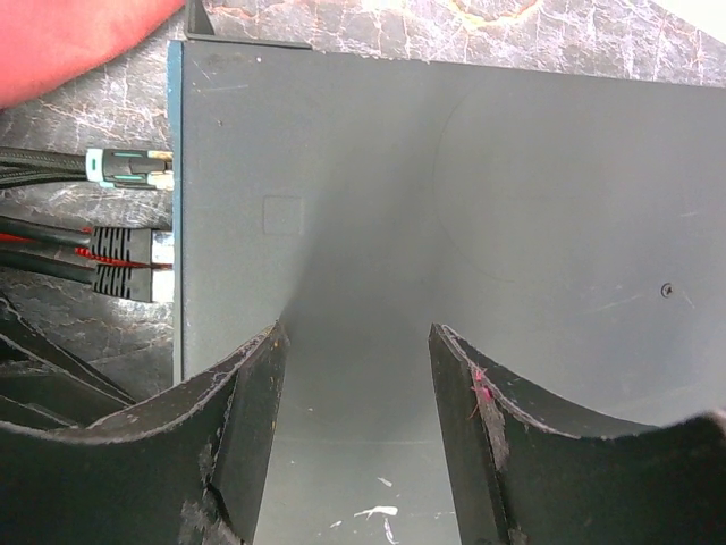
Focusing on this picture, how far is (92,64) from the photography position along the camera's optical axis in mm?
170

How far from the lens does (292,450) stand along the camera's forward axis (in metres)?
0.160

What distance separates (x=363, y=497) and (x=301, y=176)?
0.120 metres

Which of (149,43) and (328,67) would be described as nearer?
(328,67)

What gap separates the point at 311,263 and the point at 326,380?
0.139 ft

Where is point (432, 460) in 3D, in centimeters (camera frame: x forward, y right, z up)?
(16.8, 2.7, -7.1)

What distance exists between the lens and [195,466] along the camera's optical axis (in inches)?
2.81

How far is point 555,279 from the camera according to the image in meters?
0.169

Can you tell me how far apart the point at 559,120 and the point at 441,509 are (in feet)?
0.505

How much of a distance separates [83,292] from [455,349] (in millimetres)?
157

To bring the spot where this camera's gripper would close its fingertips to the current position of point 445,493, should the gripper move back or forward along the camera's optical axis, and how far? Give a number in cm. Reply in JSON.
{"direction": "forward", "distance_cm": 2.1}

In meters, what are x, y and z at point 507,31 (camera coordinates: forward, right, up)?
(0.202, 0.067, 0.111)

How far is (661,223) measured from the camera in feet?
0.570

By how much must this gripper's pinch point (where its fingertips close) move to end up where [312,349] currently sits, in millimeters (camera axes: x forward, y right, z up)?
(8, -15, -6)

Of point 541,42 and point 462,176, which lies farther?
point 541,42

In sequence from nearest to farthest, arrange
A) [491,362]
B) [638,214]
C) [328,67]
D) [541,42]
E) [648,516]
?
1. [648,516]
2. [491,362]
3. [328,67]
4. [638,214]
5. [541,42]

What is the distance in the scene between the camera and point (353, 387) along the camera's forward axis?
0.161 metres

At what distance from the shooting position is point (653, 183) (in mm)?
172

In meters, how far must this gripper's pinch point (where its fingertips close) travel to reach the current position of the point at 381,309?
0.016

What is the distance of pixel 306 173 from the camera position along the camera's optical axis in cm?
15.2

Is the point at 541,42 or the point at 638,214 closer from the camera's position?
the point at 638,214

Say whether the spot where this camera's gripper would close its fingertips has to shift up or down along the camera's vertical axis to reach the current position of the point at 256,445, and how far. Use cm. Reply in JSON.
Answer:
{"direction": "down", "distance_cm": 2.3}

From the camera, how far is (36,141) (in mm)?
177

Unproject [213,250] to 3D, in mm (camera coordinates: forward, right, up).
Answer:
(149, -50, 8)

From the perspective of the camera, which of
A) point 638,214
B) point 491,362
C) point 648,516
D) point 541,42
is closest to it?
point 648,516

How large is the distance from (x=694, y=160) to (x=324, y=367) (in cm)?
16.6

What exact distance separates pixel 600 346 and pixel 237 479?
0.146m
